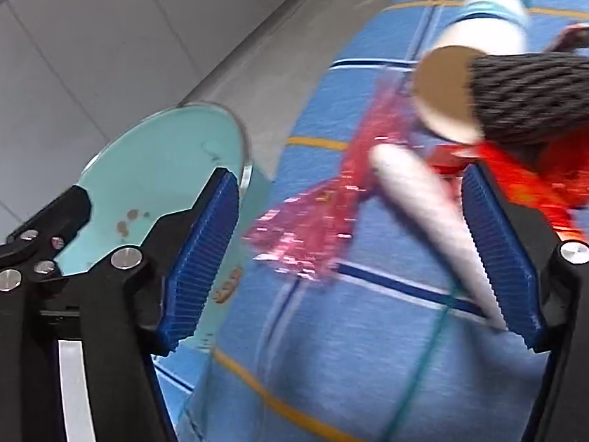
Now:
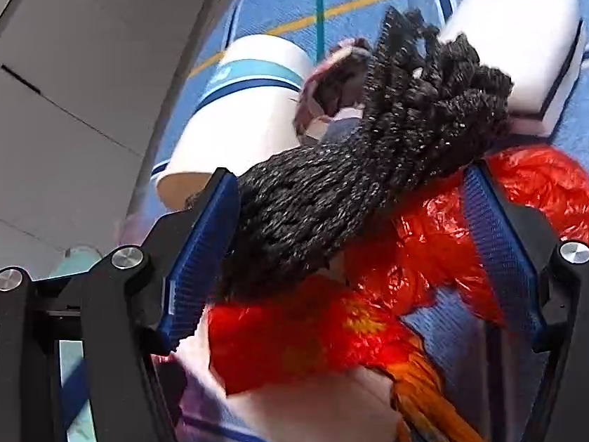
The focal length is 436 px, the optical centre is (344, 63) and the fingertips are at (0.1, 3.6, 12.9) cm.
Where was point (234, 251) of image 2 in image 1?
[543, 96]
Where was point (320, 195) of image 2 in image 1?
out of view
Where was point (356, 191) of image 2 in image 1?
out of view
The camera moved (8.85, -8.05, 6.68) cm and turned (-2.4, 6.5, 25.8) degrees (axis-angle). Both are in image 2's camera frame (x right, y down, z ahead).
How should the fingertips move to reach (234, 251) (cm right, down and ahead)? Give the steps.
Same point in image 1: (543, 96)
Lens distortion: too large to triangulate
Estimated depth ~ 11.5 cm
Right of the camera ~ -3.2 cm
Down from the camera ~ 5.4 cm
Offset = (right, down, depth) - fingertips = (-3.2, 5.4, 11.5) - (0.1, 3.6, 12.9) = (-3.3, 1.8, -1.4) cm
Between the fingers? maybe
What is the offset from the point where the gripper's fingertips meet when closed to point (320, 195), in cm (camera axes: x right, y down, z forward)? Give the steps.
Same point in image 1: out of view, so can't triangulate
Estimated depth ~ 11.7 cm
Right of the camera ~ -0.7 cm
Down from the camera ~ 3.7 cm
Offset = (right, down, depth) - fingertips = (-0.7, 3.7, 11.7) - (0.1, 3.6, 12.9) = (-0.8, 0.1, -1.2) cm
Between the fingers? yes
